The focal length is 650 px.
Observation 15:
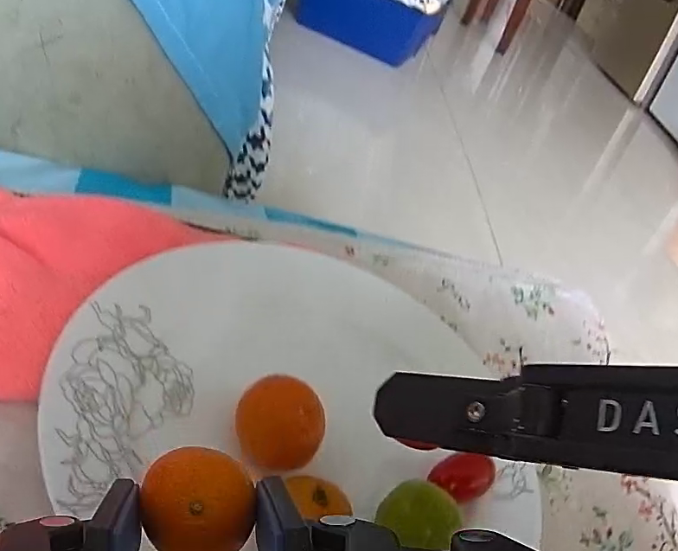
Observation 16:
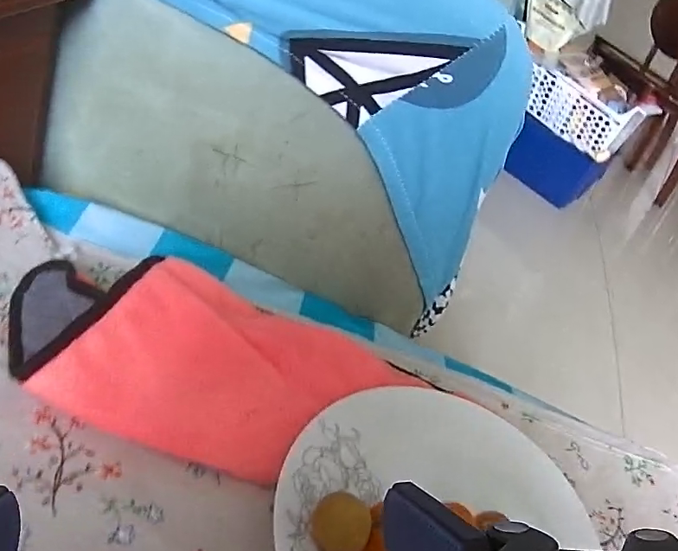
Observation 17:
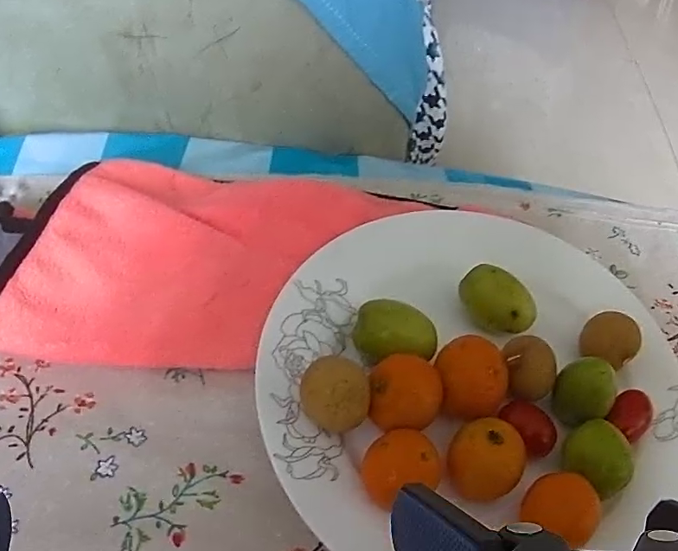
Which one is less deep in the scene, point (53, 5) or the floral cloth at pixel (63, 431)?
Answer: the floral cloth at pixel (63, 431)
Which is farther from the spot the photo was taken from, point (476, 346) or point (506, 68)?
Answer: point (506, 68)
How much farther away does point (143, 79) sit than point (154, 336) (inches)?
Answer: 4.9 inches
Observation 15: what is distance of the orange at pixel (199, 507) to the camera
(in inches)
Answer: 5.2 inches
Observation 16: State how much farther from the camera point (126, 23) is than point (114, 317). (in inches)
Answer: 3.7 inches
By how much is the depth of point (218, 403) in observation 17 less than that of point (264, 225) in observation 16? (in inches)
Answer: 7.4 inches
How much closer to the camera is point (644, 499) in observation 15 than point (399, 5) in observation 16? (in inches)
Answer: 2.2 inches
